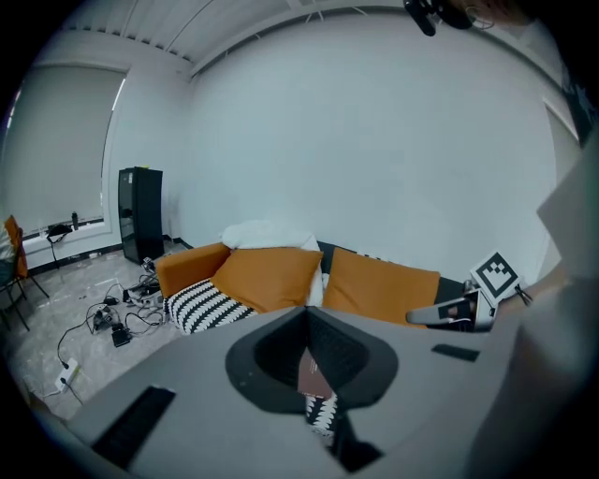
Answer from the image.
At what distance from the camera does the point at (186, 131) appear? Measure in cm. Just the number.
130.2
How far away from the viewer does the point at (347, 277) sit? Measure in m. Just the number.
0.604
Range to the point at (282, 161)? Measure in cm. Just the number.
84.9
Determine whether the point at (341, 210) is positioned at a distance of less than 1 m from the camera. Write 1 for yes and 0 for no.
1
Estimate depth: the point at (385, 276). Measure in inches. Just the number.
21.7
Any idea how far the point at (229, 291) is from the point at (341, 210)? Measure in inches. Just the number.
28.2
